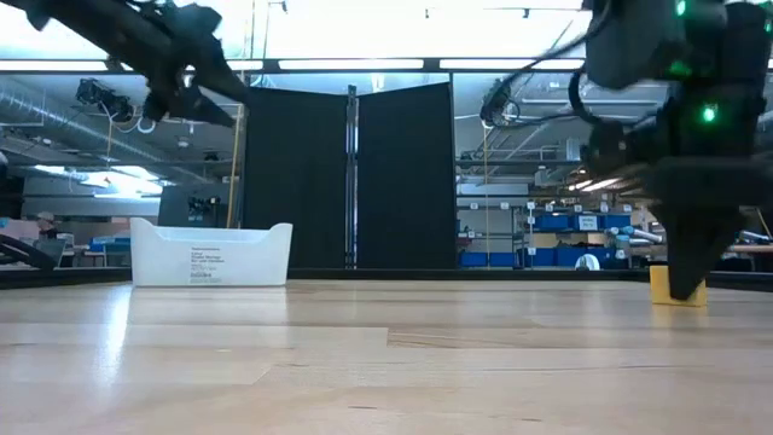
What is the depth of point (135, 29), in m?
0.416
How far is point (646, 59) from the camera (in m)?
0.251
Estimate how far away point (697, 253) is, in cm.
27.3
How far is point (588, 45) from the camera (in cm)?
28.0
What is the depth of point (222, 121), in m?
0.521
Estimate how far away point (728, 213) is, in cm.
24.5
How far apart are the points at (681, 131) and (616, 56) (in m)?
0.084
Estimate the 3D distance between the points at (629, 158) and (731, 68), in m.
0.082
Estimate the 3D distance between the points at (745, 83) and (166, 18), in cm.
53.6
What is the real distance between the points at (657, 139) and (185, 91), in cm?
51.6
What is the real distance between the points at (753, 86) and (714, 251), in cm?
11.6
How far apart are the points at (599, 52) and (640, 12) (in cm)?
3.2
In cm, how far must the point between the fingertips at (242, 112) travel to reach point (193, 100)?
6.5
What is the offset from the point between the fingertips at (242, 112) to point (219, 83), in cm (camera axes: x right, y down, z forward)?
-0.2, -1.5, -6.5
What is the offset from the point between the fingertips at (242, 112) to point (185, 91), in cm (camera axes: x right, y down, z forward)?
-7.2, -2.8, -0.1
